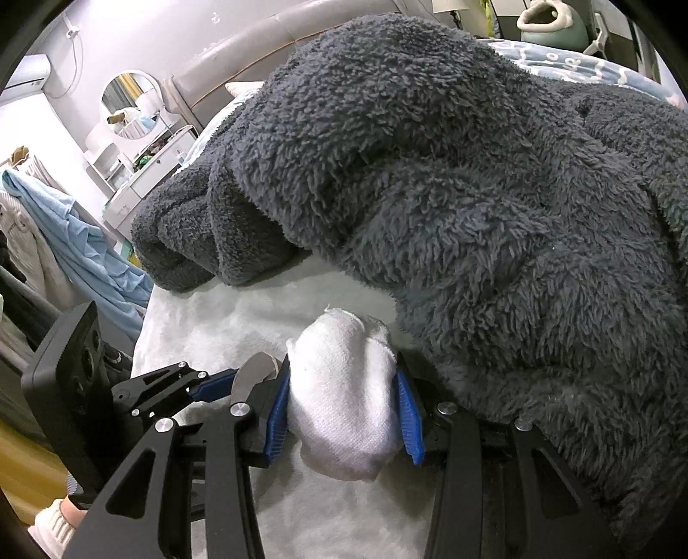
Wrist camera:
pixel (245, 425) depth (from camera) (cm): 6.9
pixel (127, 231) observed depth (cm): 122.8
white balled cloth wad position in the image: (341, 395)
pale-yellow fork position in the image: Not in the image.
